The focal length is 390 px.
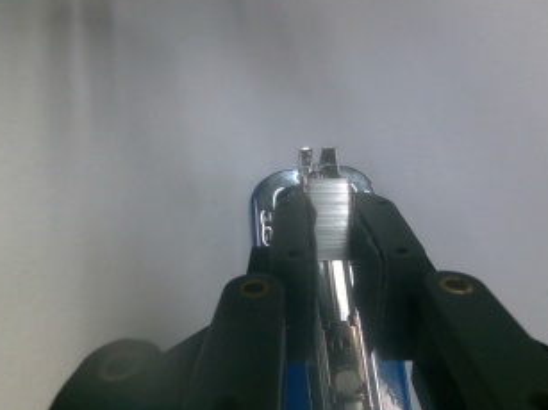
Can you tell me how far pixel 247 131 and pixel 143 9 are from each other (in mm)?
108

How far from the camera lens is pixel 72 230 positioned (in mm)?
183

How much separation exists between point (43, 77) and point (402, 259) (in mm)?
224

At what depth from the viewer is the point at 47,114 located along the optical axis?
20.8 cm

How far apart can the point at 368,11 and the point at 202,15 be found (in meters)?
0.10

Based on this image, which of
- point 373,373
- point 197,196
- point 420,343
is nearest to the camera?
point 420,343

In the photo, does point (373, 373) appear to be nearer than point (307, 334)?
No

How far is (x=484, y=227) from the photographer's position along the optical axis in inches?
6.96

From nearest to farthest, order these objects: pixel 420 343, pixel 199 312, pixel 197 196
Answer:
pixel 420 343
pixel 199 312
pixel 197 196

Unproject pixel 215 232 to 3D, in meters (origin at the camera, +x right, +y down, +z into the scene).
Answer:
(-0.027, 0.013, 0.180)

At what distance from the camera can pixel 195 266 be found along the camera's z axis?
0.17 meters

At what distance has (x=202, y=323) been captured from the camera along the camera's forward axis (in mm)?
165

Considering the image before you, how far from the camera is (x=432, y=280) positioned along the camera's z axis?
0.07m

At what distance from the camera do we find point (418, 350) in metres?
0.07

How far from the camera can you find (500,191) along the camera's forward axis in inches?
7.23

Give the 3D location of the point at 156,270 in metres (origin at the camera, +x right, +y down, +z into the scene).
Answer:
(-0.052, 0.029, 0.174)

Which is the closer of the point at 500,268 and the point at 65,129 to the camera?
the point at 500,268

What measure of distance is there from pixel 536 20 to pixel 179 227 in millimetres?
243

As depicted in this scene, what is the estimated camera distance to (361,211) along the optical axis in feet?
0.29

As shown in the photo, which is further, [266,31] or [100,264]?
[266,31]

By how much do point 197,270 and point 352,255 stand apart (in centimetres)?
9.9

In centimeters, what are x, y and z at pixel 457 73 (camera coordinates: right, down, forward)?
(10.4, -7.4, 21.2)
